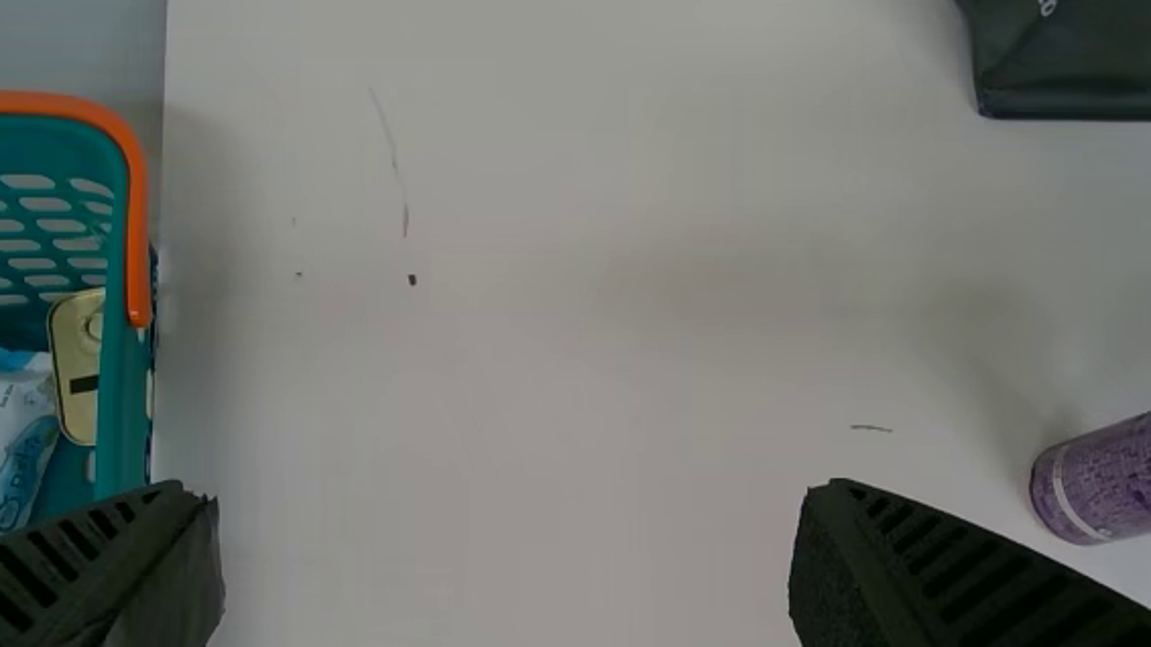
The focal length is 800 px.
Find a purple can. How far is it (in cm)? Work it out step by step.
Pixel: (1139, 479)
Endpoints: (1114, 424), (1150, 532)
Size in pixels = sqrt((1150 - 1114)^2 + (532 - 424)^2) = 114 px
Actual size: about 5.3 cm
Depth = focal length * actual size / size in pixels = 800 * 5.3 / 114 = 37.2 cm
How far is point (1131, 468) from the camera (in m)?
0.36
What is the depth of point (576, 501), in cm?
39.7
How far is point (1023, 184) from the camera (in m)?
0.48
